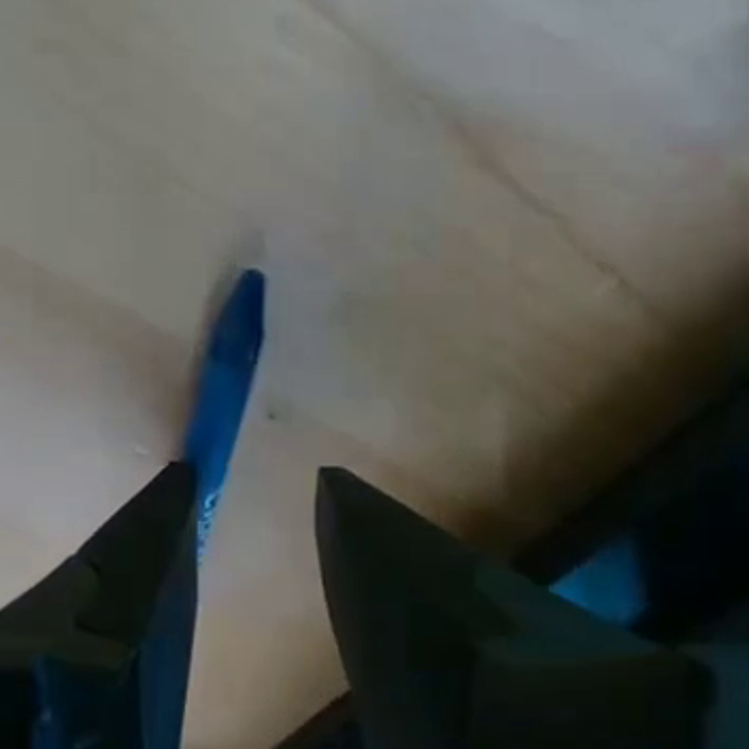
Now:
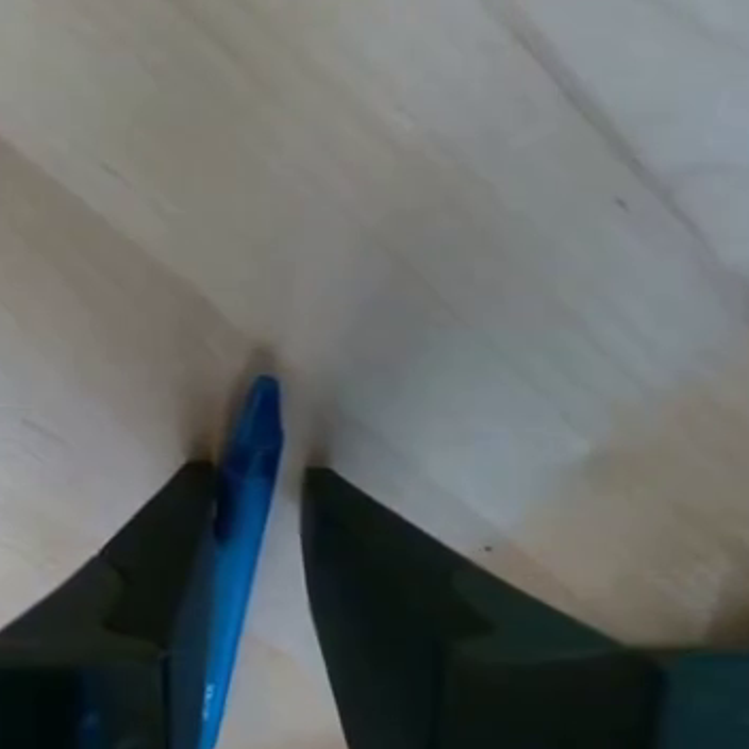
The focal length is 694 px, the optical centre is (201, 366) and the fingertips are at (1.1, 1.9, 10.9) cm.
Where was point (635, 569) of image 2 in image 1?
[424, 415]
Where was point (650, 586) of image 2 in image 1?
[442, 431]
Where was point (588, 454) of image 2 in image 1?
[341, 300]
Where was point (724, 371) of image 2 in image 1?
[440, 191]
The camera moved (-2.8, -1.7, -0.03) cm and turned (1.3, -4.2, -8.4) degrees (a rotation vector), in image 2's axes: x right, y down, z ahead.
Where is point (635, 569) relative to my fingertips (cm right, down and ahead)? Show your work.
Same point in image 1: (424, 415)
Lens distortion: small
Without the rotation = (424, 415) rotated by (-1.3, 4.2, 8.4) degrees = (471, 469)
Parallax in x = 471 - 635 = -164 px
Pixels from centre = 471 - 201 = 270 px
Depth = (focal length * move right - pixels from centre * move ahead) / parallax = (694 * (-2.8) - 270 * (-0.03)) / (-164) = (-1943.2 - (-8.1)) / (-164) = -1935.1 / (-164) = 11.8 cm
Right of the camera = (x - centre x) * depth / focal length = (635 - 201) * 11.8 / 694 = 7.4 cm
Down from the camera = (y - centre y) * depth / focal length = (569 - 366) * 11.8 / 694 = 3.5 cm
Offset = (right, down, depth) - fingertips = (7.4, 3.5, 11.8) - (1.1, 1.9, 10.9) = (6.3, 1.6, 0.9) cm
Between the fingers? no
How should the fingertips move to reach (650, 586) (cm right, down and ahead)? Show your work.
Same point in image 1: (442, 431)
Lens distortion: small
Without the rotation = (442, 431) rotated by (-1.3, 4.2, 8.4) degrees = (487, 488)
Parallax in x = 487 - 650 = -163 px
Pixels from centre = 487 - 201 = 286 px
Depth = (focal length * move right - pixels from centre * move ahead) / parallax = (694 * (-2.8) - 286 * (-0.03)) / (-163) = (-1943.2 - (-8.58)) / (-163) = -1934.62 / (-163) = 11.9 cm
Right of the camera = (x - centre x) * depth / focal length = (650 - 201) * 11.9 / 694 = 7.7 cm
Down from the camera = (y - centre y) * depth / focal length = (586 - 366) * 11.9 / 694 = 3.8 cm
Offset = (right, down, depth) - fingertips = (7.7, 3.8, 11.9) - (1.1, 1.9, 10.9) = (6.6, 1.9, 1.0) cm
Between the fingers? no
